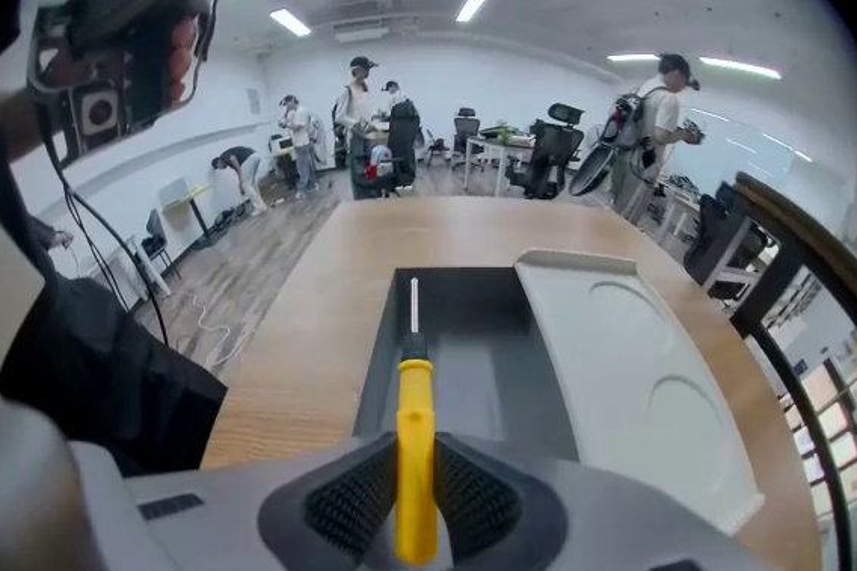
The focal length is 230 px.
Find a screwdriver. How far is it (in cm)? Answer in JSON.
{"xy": [415, 428], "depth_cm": 10.7}
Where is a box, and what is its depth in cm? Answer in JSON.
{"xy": [376, 357], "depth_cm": 17.1}
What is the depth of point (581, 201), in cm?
299.8
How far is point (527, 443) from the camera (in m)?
0.155
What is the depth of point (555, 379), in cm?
13.1
